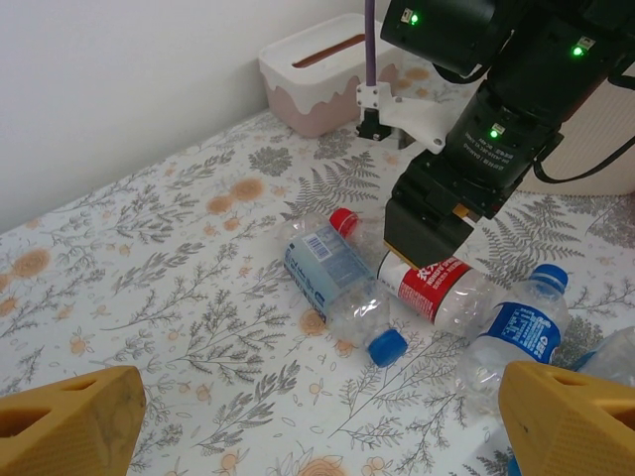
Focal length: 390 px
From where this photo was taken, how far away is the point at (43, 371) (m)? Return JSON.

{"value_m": 0.369}

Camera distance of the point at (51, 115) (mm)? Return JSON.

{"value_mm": 472}

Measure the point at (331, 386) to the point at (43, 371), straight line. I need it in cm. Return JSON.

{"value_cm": 27.6}

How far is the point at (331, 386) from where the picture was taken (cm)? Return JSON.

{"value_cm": 34.7}

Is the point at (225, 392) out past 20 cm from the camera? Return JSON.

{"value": true}

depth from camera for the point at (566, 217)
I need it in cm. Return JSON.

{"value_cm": 44.6}

